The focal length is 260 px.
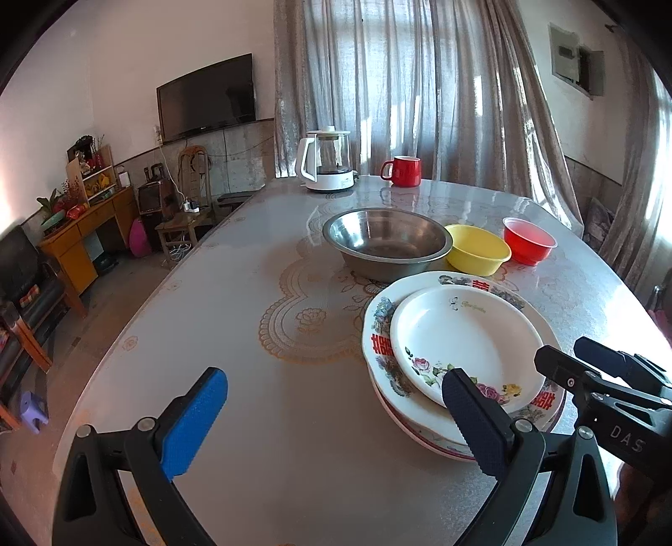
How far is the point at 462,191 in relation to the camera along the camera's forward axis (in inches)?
27.28

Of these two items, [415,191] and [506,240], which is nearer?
[506,240]

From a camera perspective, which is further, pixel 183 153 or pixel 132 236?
pixel 132 236

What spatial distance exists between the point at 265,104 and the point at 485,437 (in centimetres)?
215.8

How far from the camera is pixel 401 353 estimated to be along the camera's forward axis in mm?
187

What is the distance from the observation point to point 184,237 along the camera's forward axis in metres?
1.980

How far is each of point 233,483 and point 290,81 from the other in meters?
2.062

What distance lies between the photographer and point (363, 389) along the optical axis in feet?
0.685

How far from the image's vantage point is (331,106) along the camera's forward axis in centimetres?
146.6

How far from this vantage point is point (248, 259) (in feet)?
1.259

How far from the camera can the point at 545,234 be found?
359mm

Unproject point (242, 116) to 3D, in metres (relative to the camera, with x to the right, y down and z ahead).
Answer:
(-0.714, -1.374, 1.580)

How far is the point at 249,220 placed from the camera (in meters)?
0.515

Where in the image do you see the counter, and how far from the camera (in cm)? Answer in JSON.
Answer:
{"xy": [252, 319], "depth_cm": 27.9}

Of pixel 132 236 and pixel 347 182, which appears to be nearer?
pixel 347 182

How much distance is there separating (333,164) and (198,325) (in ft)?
1.730

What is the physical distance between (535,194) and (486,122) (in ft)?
2.030

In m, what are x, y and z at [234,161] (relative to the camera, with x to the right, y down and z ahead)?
(-0.824, -1.098, 1.845)
